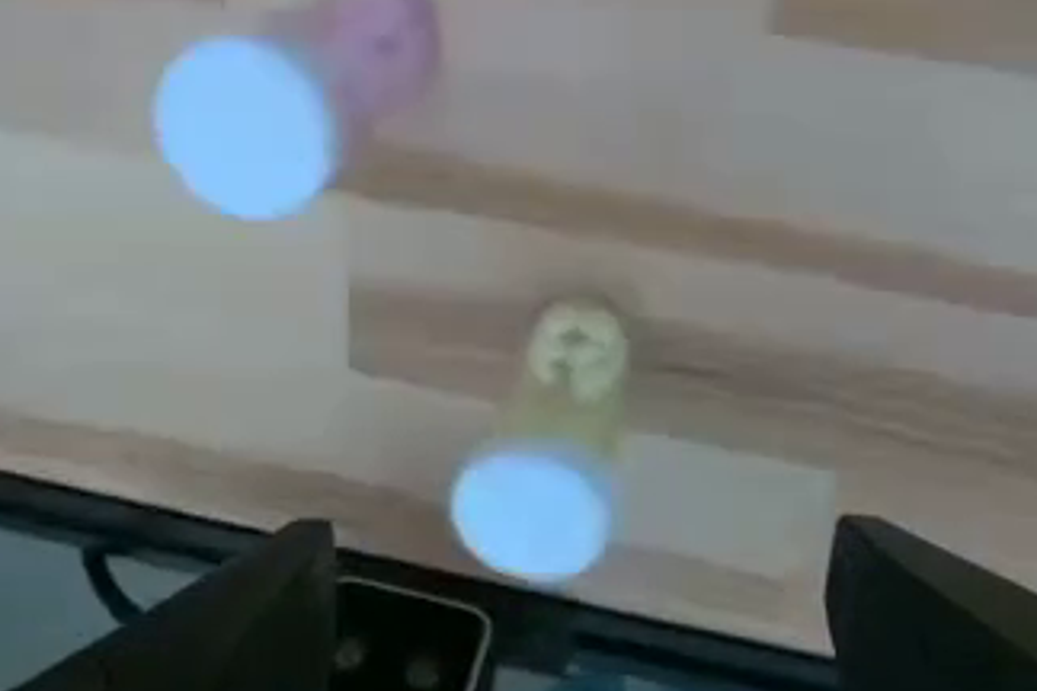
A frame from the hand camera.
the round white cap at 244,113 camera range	5.5 in
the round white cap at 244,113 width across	1.0 in
